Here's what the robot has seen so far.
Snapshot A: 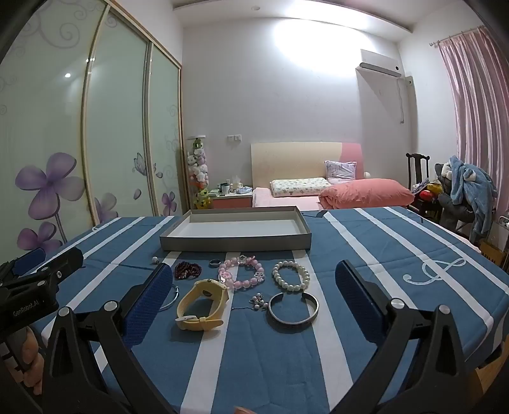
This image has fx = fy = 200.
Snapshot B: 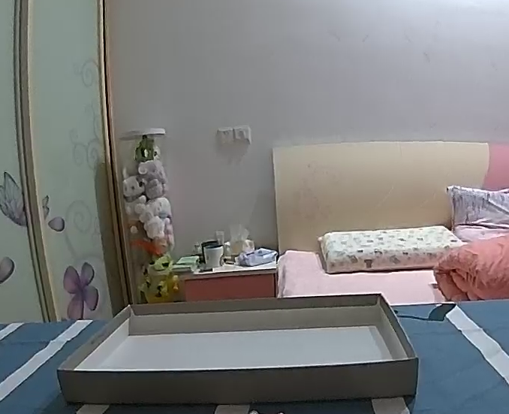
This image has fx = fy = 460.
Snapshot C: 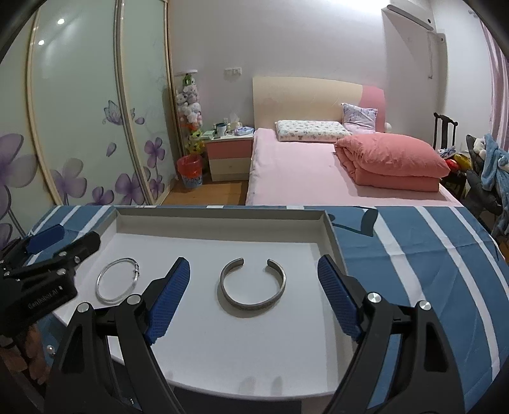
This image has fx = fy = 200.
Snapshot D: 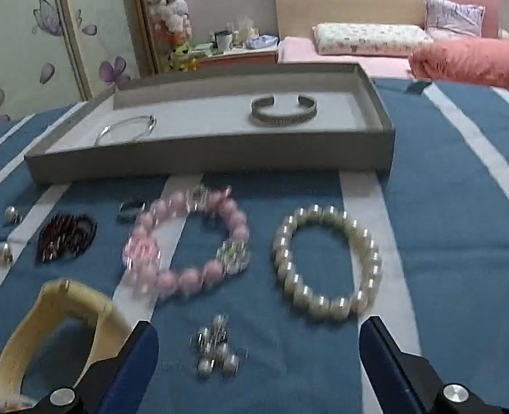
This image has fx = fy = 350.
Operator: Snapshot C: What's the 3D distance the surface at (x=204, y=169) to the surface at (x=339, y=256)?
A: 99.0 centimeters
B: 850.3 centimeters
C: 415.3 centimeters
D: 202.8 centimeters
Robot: D
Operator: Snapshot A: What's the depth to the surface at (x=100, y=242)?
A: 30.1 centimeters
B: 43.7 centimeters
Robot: B
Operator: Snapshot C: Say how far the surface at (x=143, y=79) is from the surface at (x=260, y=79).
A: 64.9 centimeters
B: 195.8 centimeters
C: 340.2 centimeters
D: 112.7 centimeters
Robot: D
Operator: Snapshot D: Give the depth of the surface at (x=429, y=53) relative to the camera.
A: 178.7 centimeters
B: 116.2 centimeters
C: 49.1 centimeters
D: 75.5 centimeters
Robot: B
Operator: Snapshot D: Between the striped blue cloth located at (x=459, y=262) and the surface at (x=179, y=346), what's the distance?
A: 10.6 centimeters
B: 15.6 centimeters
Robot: B
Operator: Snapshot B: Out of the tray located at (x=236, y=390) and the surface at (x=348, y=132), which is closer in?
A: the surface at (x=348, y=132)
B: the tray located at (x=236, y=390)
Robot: B
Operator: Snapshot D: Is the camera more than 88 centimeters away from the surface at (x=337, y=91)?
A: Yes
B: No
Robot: B
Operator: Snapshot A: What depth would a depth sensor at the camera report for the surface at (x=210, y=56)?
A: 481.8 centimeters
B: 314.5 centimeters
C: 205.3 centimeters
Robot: C
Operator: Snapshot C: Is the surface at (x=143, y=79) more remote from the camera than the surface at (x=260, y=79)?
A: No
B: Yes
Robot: A
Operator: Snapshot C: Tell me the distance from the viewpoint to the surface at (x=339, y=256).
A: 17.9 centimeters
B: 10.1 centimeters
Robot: A
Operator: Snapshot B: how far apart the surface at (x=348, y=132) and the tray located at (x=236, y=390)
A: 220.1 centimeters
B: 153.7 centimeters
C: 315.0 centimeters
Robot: A
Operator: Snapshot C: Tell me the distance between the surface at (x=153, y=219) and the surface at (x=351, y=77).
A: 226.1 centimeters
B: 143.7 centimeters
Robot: A
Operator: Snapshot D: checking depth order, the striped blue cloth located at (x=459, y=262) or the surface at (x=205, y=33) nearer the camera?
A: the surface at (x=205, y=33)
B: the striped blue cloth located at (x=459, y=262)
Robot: B
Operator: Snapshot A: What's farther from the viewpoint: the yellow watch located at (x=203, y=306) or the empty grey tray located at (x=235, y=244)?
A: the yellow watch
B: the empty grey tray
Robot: B
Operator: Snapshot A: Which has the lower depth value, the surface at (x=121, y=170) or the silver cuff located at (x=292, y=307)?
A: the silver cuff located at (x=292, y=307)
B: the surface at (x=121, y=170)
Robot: A
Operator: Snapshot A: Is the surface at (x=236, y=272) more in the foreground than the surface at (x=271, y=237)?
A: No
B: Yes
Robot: B
